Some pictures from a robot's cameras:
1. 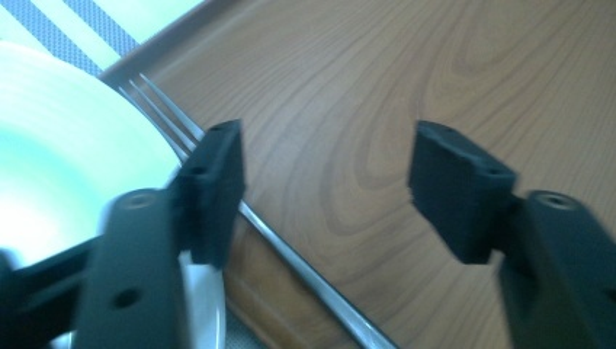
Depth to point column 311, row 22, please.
Approximately 17.8 cm.
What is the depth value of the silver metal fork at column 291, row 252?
Approximately 13.9 cm.
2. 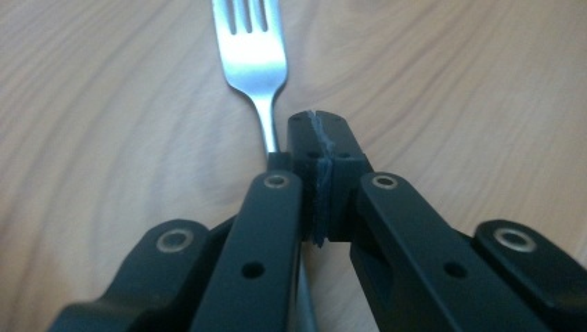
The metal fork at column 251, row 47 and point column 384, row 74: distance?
Approximately 5.3 cm.
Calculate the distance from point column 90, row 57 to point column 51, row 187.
Approximately 4.6 cm.
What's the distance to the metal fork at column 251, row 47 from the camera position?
Approximately 11.0 cm.
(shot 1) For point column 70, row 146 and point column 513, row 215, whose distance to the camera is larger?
Point column 70, row 146.
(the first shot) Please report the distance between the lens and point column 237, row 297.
Approximately 13.1 cm.
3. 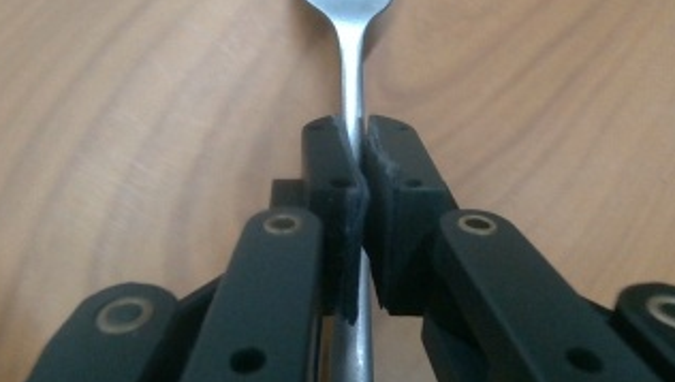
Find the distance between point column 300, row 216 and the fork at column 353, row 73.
Approximately 4.6 cm.
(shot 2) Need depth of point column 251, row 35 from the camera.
Approximately 11.1 cm.
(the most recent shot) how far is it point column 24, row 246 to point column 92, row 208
Approximately 1.7 cm.
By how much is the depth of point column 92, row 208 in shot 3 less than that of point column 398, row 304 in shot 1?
3.4 cm.
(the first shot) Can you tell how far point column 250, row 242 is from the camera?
Approximately 13.9 cm.
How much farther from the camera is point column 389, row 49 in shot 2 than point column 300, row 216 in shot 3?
4.0 cm.
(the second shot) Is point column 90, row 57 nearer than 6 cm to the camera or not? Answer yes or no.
No.
